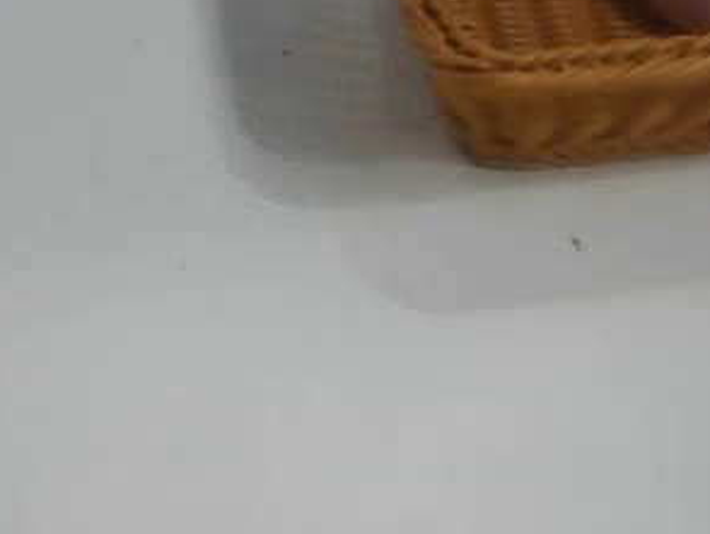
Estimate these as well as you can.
Query: What distance separates the surface at (204, 532) from the basket at pixel (708, 49)? (in cm) Return JSON.
Result: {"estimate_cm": 20.4}
Query: What distance separates the surface at (346, 445) from the camera? (in cm) Return JSON.
Result: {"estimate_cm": 37.1}
Query: camera distance: the surface at (356, 523) less than the surface at (44, 143)? Return JSON.
Result: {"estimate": true}
Query: What depth does the camera see the basket at pixel (708, 49) at? (in cm) Return JSON.
Result: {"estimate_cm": 37.3}
